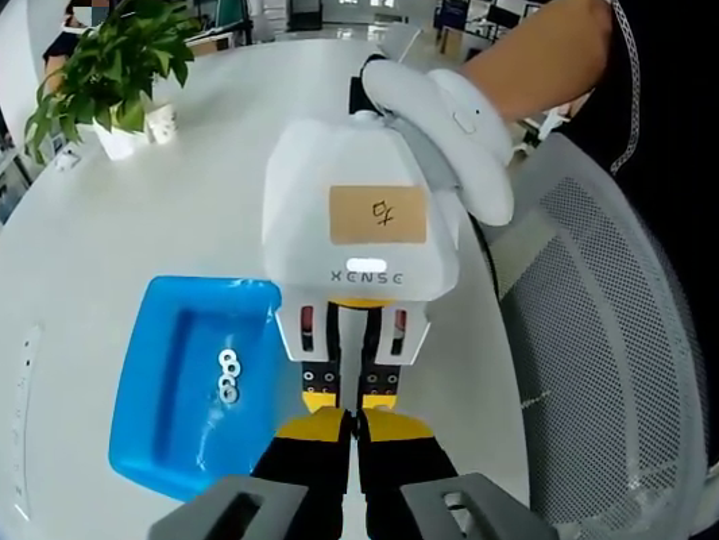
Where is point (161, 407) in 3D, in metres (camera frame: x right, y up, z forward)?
(-0.167, -0.114, 0.177)

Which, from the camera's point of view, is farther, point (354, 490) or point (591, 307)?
point (591, 307)

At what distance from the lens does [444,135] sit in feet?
0.220

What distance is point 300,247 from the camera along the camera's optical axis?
0.075m

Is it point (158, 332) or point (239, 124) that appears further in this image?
point (239, 124)

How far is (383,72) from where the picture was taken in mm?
67

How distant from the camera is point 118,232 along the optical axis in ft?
0.952

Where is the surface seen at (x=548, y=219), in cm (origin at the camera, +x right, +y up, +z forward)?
(21.7, 6.0, 27.3)

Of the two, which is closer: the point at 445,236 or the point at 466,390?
the point at 445,236

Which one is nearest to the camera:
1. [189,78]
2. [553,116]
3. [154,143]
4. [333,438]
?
[333,438]

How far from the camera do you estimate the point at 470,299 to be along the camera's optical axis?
0.893 ft

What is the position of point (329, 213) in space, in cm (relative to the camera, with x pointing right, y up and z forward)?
(-0.8, 1.4, 7.2)

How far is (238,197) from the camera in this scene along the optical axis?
334mm

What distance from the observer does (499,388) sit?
0.219m

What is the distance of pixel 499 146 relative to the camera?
6.6 centimetres

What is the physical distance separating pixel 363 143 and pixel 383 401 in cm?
14.4

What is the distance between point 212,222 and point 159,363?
18.0 centimetres

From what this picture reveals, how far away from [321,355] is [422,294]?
0.306ft

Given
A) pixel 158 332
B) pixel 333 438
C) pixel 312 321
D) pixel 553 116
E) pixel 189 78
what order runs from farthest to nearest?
pixel 553 116 → pixel 189 78 → pixel 158 332 → pixel 312 321 → pixel 333 438

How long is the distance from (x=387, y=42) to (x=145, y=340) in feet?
4.403

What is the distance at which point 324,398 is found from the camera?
15.8 cm

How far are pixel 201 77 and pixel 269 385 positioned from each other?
1.053 metres

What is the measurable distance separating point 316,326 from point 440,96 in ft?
0.408
